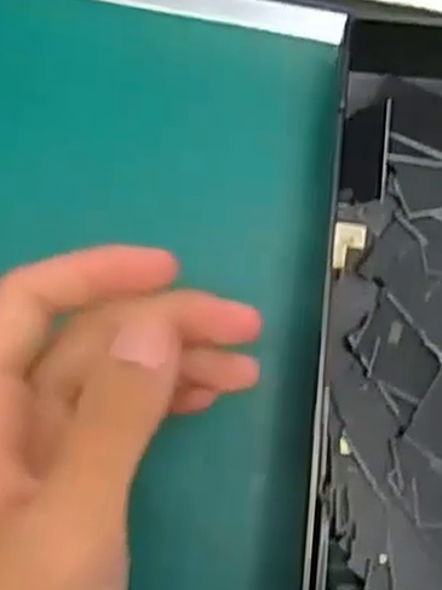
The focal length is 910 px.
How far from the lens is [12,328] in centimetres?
26.5

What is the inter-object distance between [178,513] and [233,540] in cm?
2.5

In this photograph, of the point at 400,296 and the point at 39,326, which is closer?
the point at 39,326

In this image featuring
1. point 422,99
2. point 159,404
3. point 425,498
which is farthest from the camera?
point 422,99

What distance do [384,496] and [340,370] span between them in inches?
1.83

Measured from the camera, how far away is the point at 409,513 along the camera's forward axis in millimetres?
328

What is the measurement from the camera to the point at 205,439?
0.361 meters

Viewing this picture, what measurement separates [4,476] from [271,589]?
156mm

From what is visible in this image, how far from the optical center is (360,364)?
33.6 centimetres

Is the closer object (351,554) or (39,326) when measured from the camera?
(39,326)

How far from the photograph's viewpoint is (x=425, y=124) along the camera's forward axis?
1.207 ft

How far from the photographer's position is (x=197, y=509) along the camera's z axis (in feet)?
1.179

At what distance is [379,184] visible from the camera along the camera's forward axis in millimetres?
356

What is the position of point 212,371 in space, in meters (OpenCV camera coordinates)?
(-0.003, 0.024, 0.292)

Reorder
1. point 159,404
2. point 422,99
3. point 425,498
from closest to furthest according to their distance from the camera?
1. point 159,404
2. point 425,498
3. point 422,99

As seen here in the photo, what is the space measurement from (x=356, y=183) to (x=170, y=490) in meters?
0.141

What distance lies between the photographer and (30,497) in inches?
9.51

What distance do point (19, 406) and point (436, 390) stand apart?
0.156 m

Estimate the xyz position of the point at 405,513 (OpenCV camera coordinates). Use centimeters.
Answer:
(6.5, 7.6, 33.0)

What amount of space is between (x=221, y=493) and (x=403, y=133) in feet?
0.522

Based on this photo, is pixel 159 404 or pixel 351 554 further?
pixel 351 554

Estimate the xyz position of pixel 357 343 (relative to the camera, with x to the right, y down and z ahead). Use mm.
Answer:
(50, 17, 337)

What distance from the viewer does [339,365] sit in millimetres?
338
